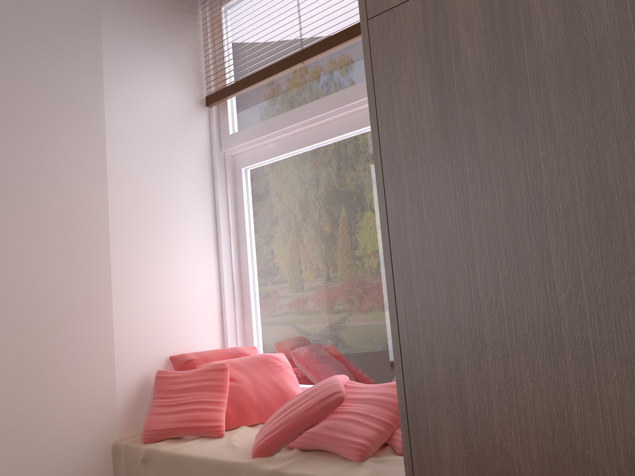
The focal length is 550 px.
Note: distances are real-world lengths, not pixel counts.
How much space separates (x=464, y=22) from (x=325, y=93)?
47.4 inches

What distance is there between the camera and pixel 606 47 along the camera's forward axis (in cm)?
114

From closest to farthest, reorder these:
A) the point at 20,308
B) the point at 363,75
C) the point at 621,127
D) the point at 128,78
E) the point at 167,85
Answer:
the point at 621,127
the point at 20,308
the point at 363,75
the point at 128,78
the point at 167,85

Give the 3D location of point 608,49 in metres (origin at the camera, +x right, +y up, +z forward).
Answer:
(0.60, 0.39, 1.14)

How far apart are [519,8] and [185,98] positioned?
76.9 inches

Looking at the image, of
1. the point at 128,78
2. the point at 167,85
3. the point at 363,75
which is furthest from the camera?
the point at 167,85

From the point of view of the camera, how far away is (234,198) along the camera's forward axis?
2926mm

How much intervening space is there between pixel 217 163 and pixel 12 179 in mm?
991

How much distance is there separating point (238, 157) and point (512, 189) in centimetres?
191

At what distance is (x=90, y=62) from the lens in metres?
2.47

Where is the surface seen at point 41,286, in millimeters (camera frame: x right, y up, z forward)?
(-1113, -196, 2216)

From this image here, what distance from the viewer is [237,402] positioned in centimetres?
231

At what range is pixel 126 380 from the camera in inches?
93.4

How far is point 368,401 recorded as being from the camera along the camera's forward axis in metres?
1.88

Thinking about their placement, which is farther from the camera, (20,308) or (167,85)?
(167,85)

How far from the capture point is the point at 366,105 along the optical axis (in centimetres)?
236

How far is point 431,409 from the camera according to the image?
1370 millimetres

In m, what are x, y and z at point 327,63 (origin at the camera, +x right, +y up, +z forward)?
(0.04, 0.79, 2.50)

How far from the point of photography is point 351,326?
2433 mm

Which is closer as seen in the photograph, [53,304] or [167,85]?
[53,304]

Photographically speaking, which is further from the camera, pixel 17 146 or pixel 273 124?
pixel 273 124

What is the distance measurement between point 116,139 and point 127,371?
1.04 meters

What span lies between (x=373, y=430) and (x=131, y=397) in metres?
1.18
